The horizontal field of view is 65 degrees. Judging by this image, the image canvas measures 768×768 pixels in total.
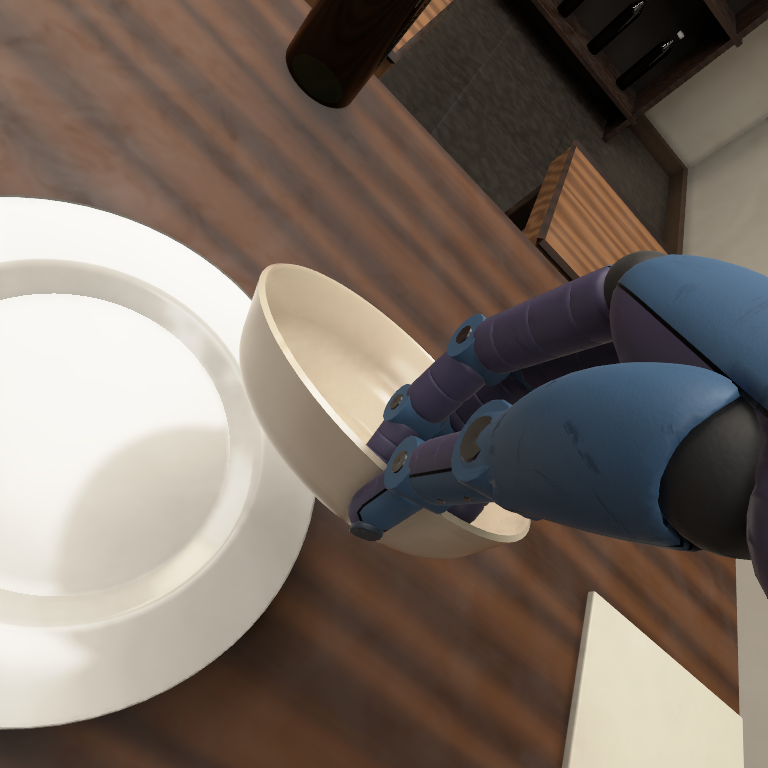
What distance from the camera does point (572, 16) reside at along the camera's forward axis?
303.3 cm

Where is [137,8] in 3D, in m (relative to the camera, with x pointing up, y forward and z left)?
(0.276, 0.441, 0.181)

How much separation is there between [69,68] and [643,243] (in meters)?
1.072

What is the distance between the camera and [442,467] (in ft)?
0.479

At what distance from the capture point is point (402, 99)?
210.2 cm

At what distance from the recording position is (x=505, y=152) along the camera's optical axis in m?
2.422

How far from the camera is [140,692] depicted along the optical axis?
266 mm

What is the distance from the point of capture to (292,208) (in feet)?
1.512

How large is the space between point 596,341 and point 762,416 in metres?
0.066

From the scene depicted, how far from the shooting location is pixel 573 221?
102.9 cm

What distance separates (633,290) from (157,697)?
0.285m

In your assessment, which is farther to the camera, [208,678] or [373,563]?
[373,563]

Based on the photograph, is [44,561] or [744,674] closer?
[44,561]

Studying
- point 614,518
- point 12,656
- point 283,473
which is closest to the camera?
point 614,518

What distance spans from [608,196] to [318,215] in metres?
0.875

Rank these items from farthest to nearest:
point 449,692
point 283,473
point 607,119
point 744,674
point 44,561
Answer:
1. point 607,119
2. point 744,674
3. point 449,692
4. point 283,473
5. point 44,561

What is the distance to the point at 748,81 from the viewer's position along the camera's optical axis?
3154 millimetres

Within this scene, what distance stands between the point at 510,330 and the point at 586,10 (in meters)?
3.574

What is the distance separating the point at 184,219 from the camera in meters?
0.397

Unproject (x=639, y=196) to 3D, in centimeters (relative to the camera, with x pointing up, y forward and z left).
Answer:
(98.6, 315.5, -134.4)

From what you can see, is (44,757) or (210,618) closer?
(44,757)

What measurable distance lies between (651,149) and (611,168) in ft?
2.154

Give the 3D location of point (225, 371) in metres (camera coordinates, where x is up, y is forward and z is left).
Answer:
(0.007, 0.360, 0.095)
